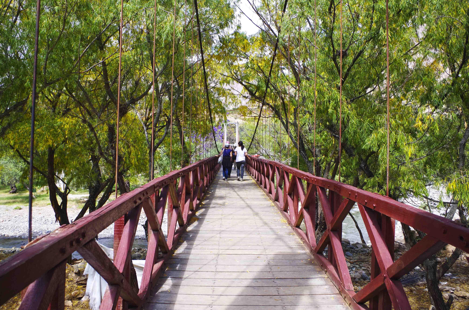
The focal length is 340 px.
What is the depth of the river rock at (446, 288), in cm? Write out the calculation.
Opposite edges: (439, 288), (455, 288)
Physical span ≈ 36.0 cm
Span in pixels = 455 - 439 = 16 px
Depth = focal length * physical span / span in pixels = 340 * 36.0 / 16 = 765.0 cm
